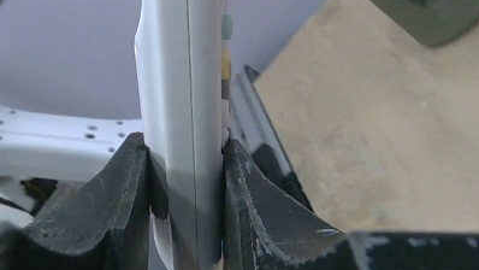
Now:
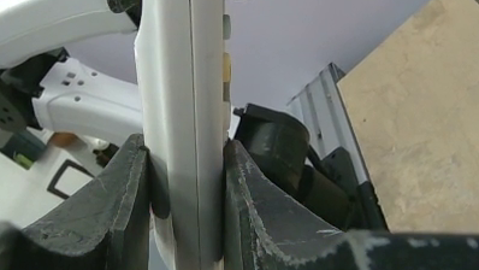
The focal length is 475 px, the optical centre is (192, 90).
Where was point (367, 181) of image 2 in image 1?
[291, 171]
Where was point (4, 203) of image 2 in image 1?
out of view
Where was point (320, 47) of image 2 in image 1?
[234, 51]
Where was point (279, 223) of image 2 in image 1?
on the gripper
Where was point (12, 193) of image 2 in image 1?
out of view
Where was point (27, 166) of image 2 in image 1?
out of view
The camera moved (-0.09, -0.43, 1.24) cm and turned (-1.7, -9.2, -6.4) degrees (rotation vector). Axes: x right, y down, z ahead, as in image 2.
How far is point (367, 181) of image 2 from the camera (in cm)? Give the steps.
In image 1: (291, 171)
Lens distortion: small
Corrected for the turn = (291, 171) rotated by (1.7, 9.2, 6.4) degrees = (364, 175)
Disparity in y = 175 - 181 = -6 px, too small to triangulate
Depth by eye: about 48.6 cm
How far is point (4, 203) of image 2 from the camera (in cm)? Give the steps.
In image 1: out of view, so can't triangulate
Depth by eye: about 258.6 cm
